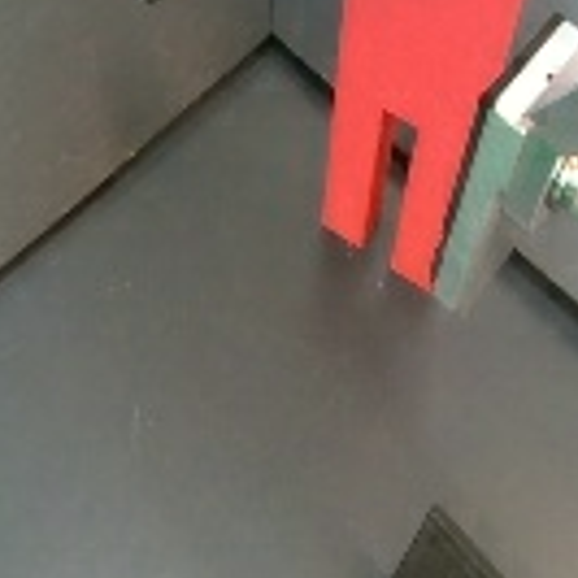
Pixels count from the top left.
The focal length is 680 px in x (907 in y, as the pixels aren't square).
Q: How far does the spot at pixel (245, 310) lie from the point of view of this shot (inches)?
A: 13.1 inches
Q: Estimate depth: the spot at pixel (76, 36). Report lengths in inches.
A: 13.3 inches
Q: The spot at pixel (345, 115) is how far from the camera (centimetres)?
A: 30.1 centimetres
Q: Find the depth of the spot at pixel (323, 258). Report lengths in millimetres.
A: 347 millimetres
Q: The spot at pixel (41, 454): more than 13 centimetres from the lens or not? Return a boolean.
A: true
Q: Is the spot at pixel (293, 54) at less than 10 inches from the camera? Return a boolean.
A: false
